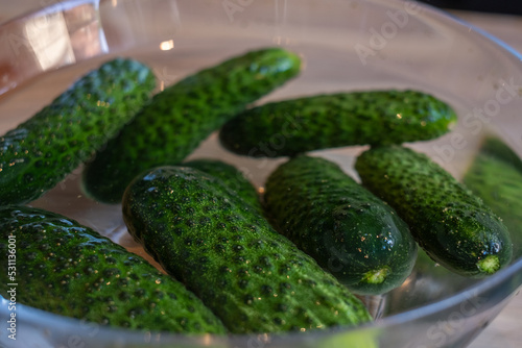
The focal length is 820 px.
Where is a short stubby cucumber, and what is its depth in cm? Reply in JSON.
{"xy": [232, 256], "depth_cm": 28.3}
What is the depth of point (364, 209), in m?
0.309
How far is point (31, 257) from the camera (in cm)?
28.0
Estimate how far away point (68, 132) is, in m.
0.351
